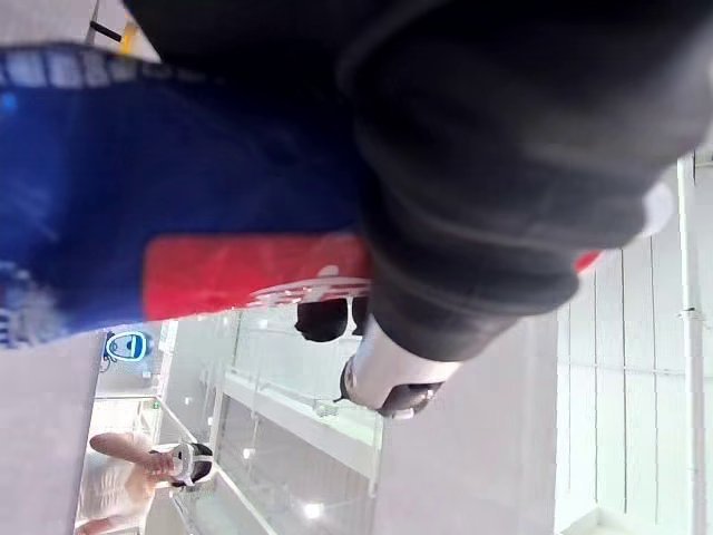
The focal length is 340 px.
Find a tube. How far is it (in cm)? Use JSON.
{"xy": [168, 223], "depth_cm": 8.4}
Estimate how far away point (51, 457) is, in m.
0.417
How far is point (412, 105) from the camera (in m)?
0.065
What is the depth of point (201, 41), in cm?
7.5
